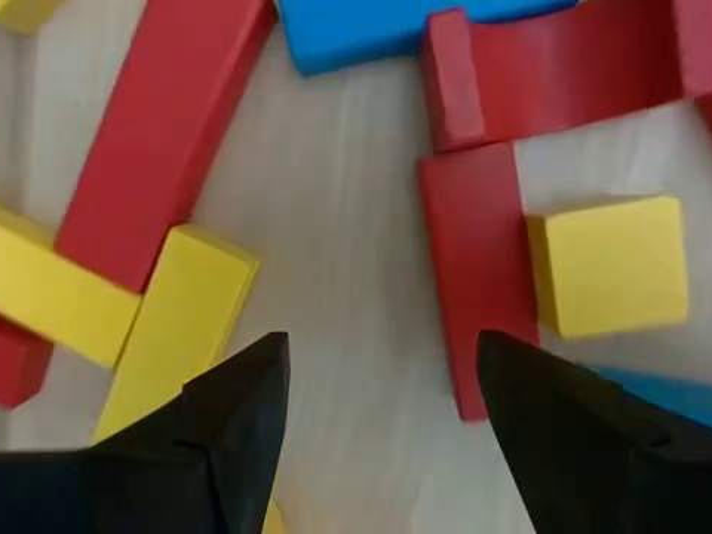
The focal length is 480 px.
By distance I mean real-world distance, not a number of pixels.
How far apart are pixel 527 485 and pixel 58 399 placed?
15.0 cm

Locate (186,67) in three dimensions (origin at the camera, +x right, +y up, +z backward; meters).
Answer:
(-0.046, 0.053, -0.126)

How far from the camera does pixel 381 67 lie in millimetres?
137

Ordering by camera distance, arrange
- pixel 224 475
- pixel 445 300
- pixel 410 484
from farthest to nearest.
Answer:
pixel 410 484 → pixel 445 300 → pixel 224 475

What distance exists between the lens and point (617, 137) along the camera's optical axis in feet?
0.448

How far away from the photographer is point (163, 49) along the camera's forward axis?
126 mm

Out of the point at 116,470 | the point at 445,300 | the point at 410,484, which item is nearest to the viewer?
the point at 116,470

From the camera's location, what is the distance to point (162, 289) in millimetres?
136

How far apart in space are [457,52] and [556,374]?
0.245ft

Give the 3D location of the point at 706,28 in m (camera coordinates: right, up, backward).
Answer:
(0.076, 0.052, -0.106)

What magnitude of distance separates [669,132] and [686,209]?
22mm

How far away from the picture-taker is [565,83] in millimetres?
126

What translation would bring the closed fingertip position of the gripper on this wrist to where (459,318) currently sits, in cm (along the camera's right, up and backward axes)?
(2.2, 0.5, -2.5)

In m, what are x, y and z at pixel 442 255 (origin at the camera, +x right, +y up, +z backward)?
(0.023, 0.003, -0.132)

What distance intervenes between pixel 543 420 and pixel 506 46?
0.094 meters

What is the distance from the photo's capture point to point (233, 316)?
0.143 metres

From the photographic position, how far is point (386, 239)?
0.144 metres

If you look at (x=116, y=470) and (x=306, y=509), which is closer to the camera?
(x=116, y=470)

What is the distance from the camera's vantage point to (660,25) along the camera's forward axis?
11.1 centimetres

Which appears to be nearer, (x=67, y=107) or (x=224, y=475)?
(x=224, y=475)

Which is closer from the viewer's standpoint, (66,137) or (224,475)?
(224,475)

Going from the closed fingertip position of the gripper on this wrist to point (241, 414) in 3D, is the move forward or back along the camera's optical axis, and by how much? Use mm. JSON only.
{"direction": "back", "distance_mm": 39}

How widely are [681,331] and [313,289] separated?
110mm

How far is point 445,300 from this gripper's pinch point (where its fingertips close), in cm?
3.2

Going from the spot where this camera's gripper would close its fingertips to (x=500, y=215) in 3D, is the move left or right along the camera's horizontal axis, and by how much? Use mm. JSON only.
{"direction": "right", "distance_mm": 32}

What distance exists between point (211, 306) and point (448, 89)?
86 mm

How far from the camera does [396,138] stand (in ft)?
0.458
